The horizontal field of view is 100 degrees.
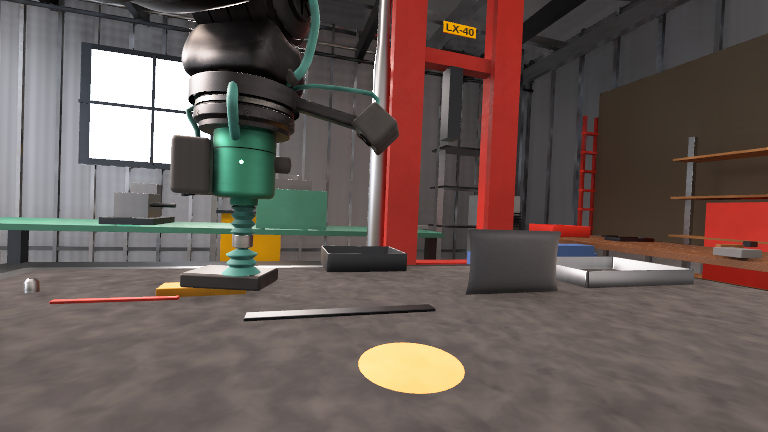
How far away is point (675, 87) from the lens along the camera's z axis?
14.493 feet

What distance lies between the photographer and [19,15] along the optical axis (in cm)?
493.5

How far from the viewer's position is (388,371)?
42.3 centimetres

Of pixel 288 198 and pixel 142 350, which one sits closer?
pixel 142 350

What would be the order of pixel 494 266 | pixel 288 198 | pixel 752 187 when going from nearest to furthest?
pixel 494 266, pixel 288 198, pixel 752 187

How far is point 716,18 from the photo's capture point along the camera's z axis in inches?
162.49

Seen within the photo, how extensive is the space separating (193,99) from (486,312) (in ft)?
2.165

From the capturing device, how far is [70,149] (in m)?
5.160

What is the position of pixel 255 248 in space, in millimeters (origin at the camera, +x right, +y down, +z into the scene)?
(-1630, 412, 4113)

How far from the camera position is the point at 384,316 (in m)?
0.645

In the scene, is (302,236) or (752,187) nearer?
(752,187)

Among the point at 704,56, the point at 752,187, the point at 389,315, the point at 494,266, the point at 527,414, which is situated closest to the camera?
the point at 527,414

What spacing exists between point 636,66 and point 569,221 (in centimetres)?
274.1

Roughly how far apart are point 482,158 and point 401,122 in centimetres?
89.4

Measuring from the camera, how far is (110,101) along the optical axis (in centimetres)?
516.7

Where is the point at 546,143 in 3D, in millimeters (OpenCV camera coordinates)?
(3442, -1536, 6869)

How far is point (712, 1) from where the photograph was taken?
166.21 inches

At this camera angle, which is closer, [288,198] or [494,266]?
[494,266]

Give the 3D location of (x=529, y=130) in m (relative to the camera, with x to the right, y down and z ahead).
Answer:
(3.299, -1.938, 7.352)

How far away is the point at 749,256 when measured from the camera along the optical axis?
79.03 inches

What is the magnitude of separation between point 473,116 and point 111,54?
6.647m

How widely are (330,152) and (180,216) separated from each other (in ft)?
9.411

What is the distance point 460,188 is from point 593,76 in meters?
3.480
